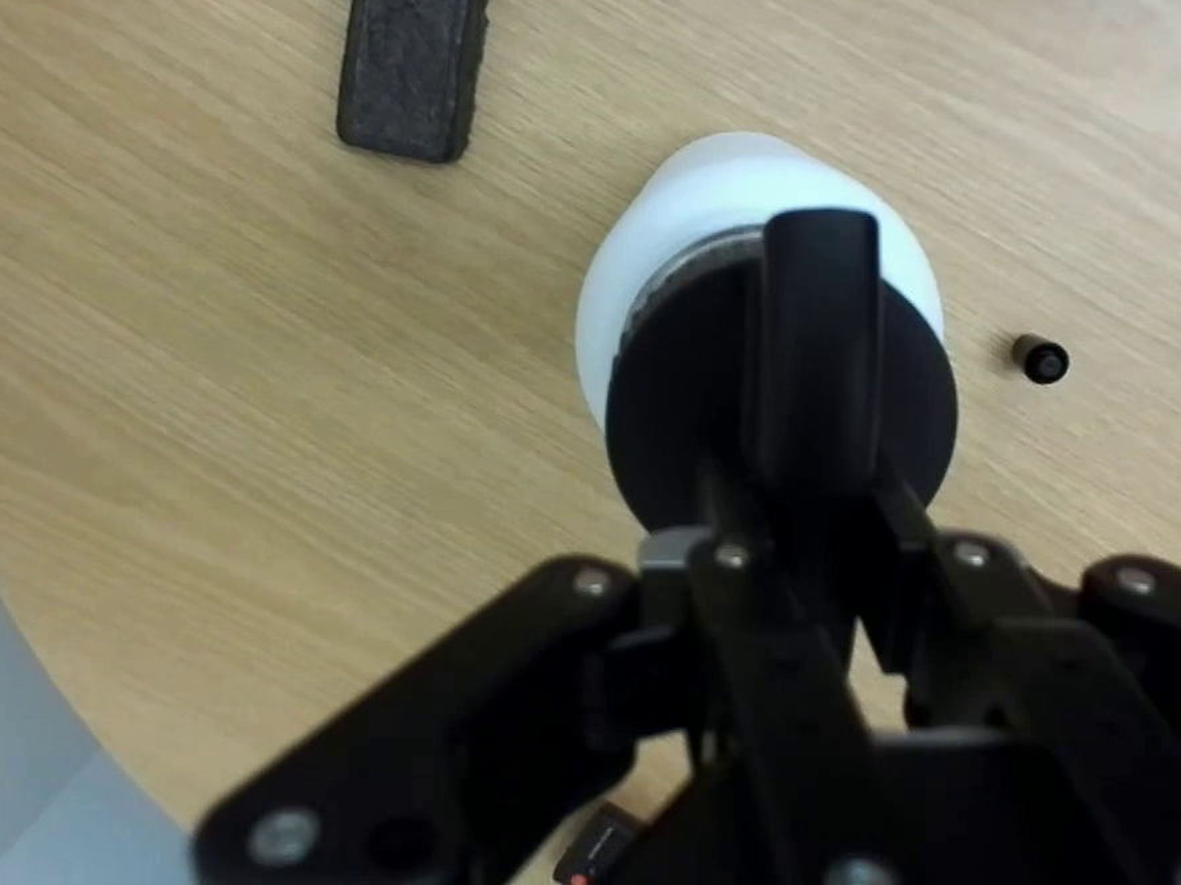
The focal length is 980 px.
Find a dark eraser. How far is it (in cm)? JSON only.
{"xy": [428, 27], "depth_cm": 39.0}
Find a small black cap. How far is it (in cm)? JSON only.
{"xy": [1041, 358], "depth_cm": 40.2}
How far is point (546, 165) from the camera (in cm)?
42.5
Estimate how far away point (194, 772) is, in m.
0.542
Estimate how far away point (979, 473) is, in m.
0.448
